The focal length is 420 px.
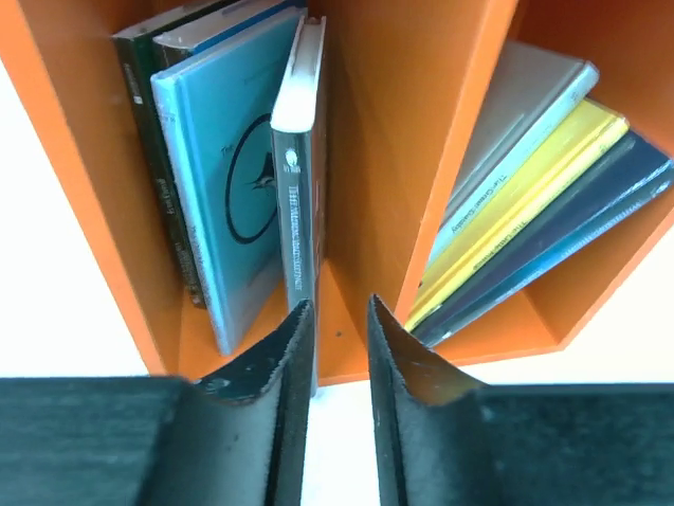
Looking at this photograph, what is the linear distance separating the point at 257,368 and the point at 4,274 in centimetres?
40.6

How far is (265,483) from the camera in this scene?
66 mm

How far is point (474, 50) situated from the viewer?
0.472 ft

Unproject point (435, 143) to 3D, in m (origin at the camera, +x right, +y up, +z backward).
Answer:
(0.043, 0.048, -0.179)

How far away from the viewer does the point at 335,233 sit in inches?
14.15

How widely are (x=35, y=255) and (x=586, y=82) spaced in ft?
1.577

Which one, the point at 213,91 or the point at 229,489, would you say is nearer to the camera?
the point at 229,489

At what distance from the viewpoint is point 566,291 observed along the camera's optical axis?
34.2 cm

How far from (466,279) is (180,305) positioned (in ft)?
0.746

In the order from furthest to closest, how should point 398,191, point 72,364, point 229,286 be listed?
point 72,364, point 229,286, point 398,191

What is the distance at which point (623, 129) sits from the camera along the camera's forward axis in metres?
0.249

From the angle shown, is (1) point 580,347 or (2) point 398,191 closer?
(2) point 398,191

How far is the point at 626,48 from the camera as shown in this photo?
26.0 centimetres

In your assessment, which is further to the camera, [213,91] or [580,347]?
[580,347]

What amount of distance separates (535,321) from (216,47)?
33.7 centimetres

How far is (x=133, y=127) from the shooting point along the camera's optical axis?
0.760 ft

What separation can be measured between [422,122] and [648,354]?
356 millimetres

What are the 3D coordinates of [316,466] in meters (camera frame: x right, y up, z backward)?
(-0.014, -0.148, -0.286)

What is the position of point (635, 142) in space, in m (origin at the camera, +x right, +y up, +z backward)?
(0.182, 0.068, -0.247)

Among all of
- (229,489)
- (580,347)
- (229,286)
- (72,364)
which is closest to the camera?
(229,489)

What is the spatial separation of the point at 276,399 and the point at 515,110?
0.278 meters

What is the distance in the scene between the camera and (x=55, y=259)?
39.3cm

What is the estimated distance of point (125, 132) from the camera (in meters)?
0.219
